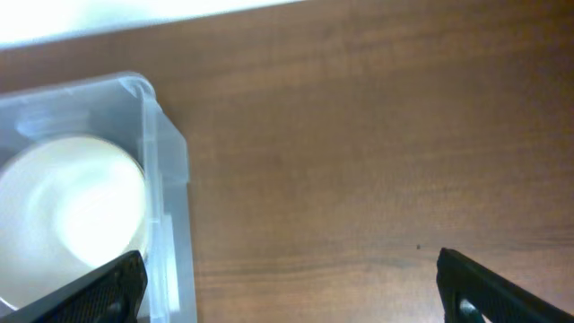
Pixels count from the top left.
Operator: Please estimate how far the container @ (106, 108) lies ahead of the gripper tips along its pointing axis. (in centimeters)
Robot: To be level with the container, the gripper must still advance 25.3 cm.
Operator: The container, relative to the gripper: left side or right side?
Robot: Measured against the claw, the container lies left.
